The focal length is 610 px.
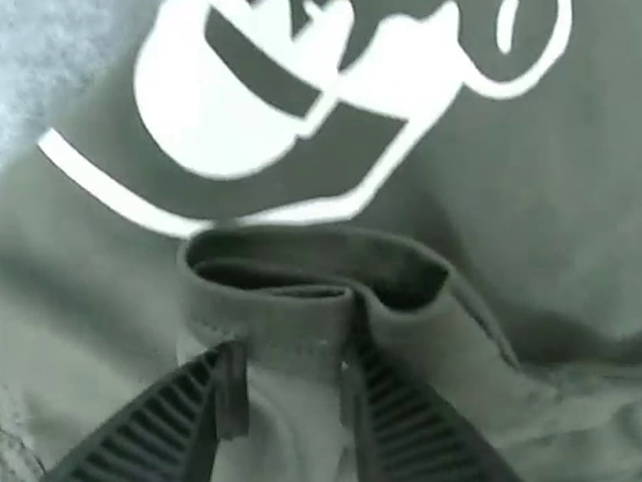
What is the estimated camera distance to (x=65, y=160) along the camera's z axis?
12.8 cm

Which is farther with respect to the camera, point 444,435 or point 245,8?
point 245,8

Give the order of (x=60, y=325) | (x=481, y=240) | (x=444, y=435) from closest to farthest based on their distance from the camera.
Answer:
(x=444, y=435)
(x=60, y=325)
(x=481, y=240)

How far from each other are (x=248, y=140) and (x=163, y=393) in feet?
0.19

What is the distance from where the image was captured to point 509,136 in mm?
142

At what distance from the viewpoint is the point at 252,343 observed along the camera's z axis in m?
0.13

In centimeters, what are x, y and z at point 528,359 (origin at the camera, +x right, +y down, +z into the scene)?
(4.9, 2.8, 14.7)

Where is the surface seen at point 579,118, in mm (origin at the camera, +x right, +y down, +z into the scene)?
(58, -27, 142)

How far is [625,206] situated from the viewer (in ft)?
0.48

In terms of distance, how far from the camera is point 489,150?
0.14m

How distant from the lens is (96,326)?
0.13 metres

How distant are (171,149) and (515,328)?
91 mm

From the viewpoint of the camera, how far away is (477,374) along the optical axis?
0.445 feet

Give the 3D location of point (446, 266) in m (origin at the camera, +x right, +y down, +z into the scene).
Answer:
(0.027, 0.005, 0.133)

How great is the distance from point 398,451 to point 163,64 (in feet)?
0.29

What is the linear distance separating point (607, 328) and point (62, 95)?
0.14 metres

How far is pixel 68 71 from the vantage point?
145mm

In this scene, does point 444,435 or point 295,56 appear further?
point 295,56

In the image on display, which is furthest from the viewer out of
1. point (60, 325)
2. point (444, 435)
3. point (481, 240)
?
point (481, 240)

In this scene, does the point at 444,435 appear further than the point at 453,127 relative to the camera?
No

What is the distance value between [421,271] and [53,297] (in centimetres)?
7.9

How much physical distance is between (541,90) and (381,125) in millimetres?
36

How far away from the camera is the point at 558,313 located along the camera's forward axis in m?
0.15
